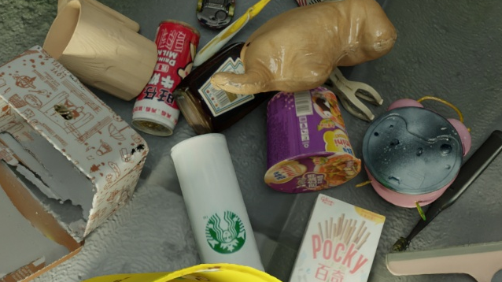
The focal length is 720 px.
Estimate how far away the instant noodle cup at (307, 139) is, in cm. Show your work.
Edges: (314, 88), (313, 191)
Physical size ≈ 12.1 cm
Size in the image = √((314 − 313)² + (191 − 88)²) = 103 px
Depth = focal length × physical size / size in the image = 720 × 12.1 / 103 = 84.6 cm
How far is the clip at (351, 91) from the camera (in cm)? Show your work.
Edges: (328, 77), (381, 105)
Physical size ≈ 7.5 cm
Size in the image = √((381 − 328)² + (105 − 77)²) = 60 px
Depth = focal length × physical size / size in the image = 720 × 7.5 / 60 = 90.0 cm
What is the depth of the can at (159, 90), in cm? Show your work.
Edges: (183, 22), (148, 134)
Physical size ≈ 14.1 cm
Size in the image = √((183 − 148)² + (134 − 22)²) = 117 px
Depth = focal length × physical size / size in the image = 720 × 14.1 / 117 = 86.8 cm
